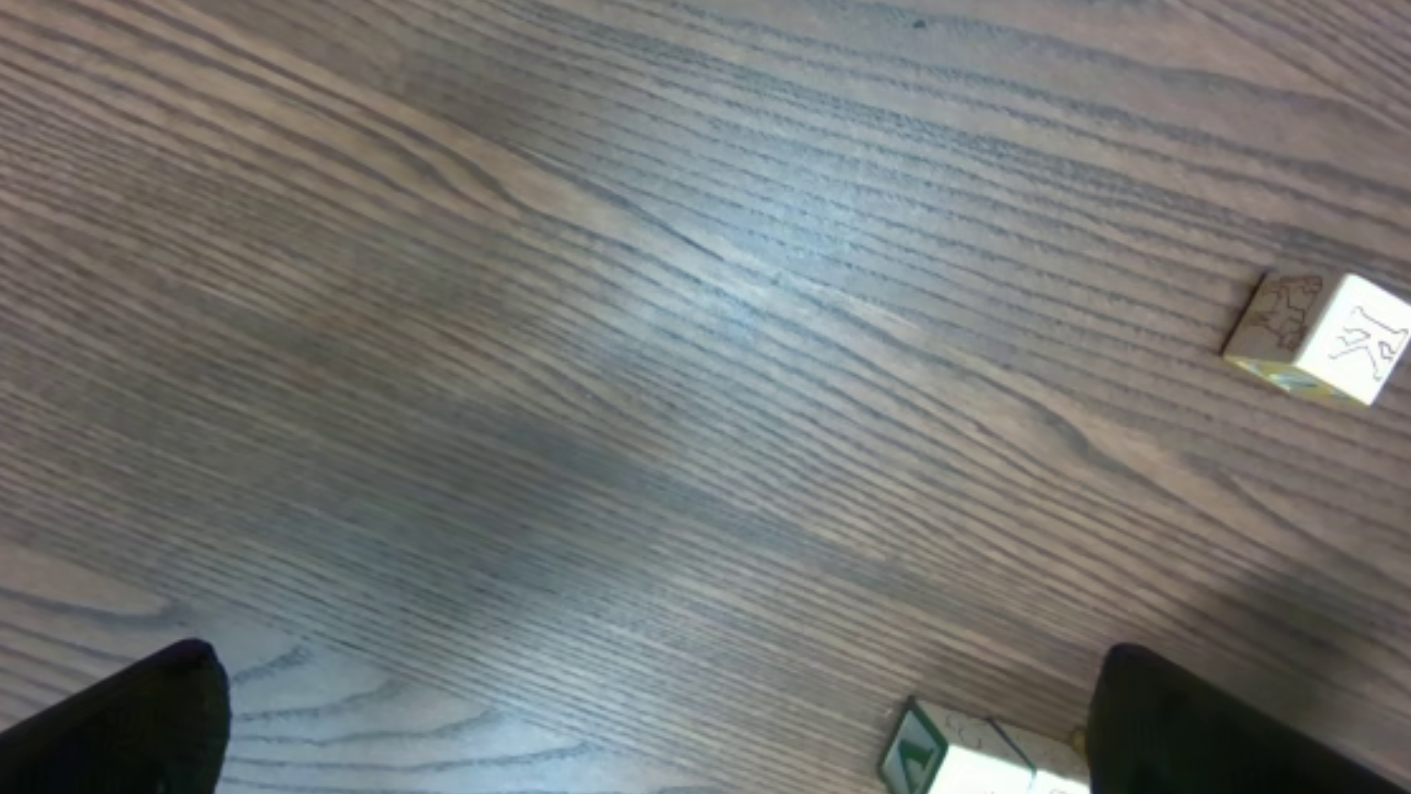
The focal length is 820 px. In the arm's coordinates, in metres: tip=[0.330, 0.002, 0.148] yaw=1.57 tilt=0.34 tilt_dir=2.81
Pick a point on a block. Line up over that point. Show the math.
Block: at (1326, 329)
Going straight down, the gripper lands at: (585, 439)
Offset right in the image ≈ 0.213 m
Offset up in the image ≈ 0.036 m
Image right, in the arm's axes = (cos(yaw), sin(yaw)) = (cos(1.57), sin(1.57)) = (0.001, 1.000)
Image up, in the arm's axes = (-sin(yaw), cos(yaw)) = (-1.000, 0.001)
Move = offset right × image right + offset up × image up = 0.213 × (0.001, 1.000) + 0.036 × (-1.000, 0.001) = (-0.036, 0.213) m
Goal = tip + move = (0.330, 0.002) + (-0.036, 0.213) = (0.294, 0.215) m
Distance to move = √((-0.036)² + 0.213²) = 0.216 m
Lined up already (within 0.02 m)? 0.216 ≥ 0.02, so no
